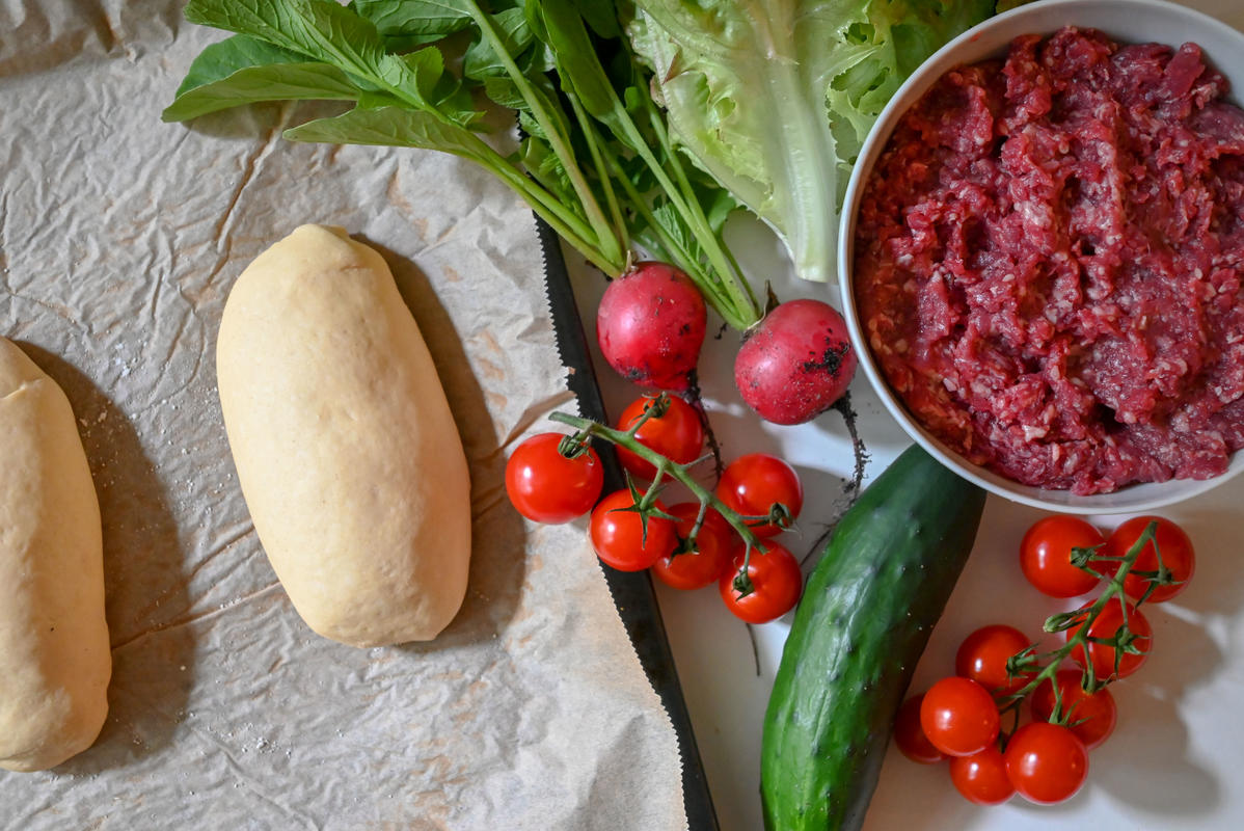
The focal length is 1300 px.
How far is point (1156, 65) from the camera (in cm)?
50.7
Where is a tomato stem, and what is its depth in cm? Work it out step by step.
Position in the image: (666, 471)
Edges: (553, 413), (758, 540)
Apparent size = sqrt((758 - 553)**2 + (540 - 413)**2) = 241 px
Real size ~ 10.1 cm
Distance from the camera = focal length * real size / apparent size = 1300 * 10.1 / 241 = 54.5 cm
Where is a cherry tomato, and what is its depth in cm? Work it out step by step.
Position in the image: (552, 480)
Edges: (505, 467), (600, 491)
Apparent size = sqrt((600 - 505)**2 + (491 - 467)**2) = 98 px
Real size ~ 4.2 cm
Distance from the camera = focal length * real size / apparent size = 1300 * 4.2 / 98 = 55.7 cm
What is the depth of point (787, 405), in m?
0.570
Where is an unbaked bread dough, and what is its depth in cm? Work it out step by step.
Position in the image: (344, 441)
Edges: (288, 237), (400, 640)
Apparent size = sqrt((400 - 288)**2 + (640 - 237)**2) = 418 px
Real size ~ 18.3 cm
Distance from the camera = focal length * real size / apparent size = 1300 * 18.3 / 418 = 56.9 cm
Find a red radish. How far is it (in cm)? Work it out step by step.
Position in the image: (652, 326)
Edges: (645, 263), (659, 389)
Apparent size = sqrt((659 - 645)**2 + (389 - 263)**2) = 127 px
Real size ~ 5.6 cm
Distance from the camera = focal length * real size / apparent size = 1300 * 5.6 / 127 = 57.3 cm
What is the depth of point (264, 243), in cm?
59.9
